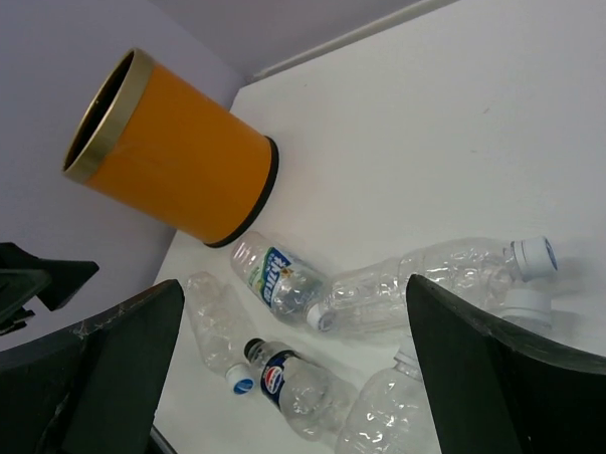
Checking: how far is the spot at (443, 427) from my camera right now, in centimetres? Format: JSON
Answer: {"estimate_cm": 10.8}
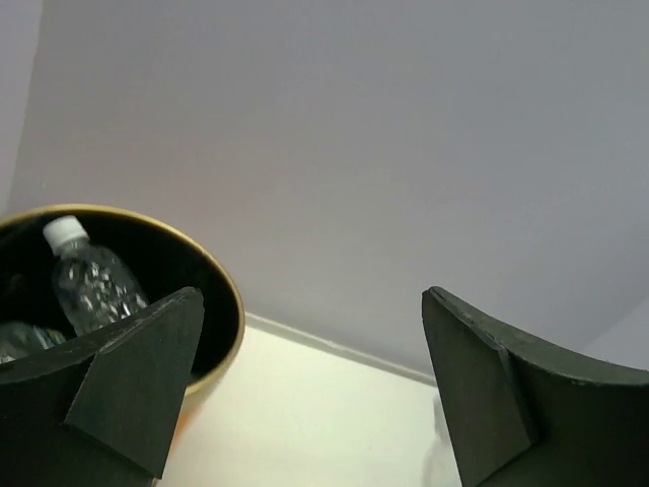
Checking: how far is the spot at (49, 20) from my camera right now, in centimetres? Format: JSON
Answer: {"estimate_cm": 48.9}
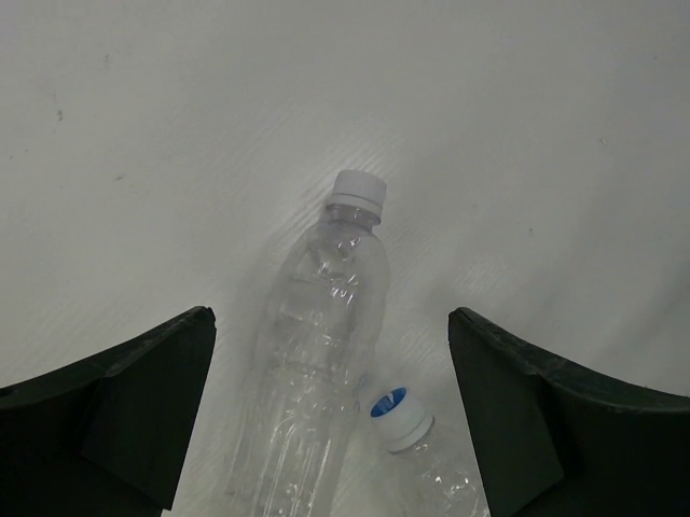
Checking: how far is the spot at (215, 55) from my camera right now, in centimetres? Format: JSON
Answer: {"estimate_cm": 26.3}
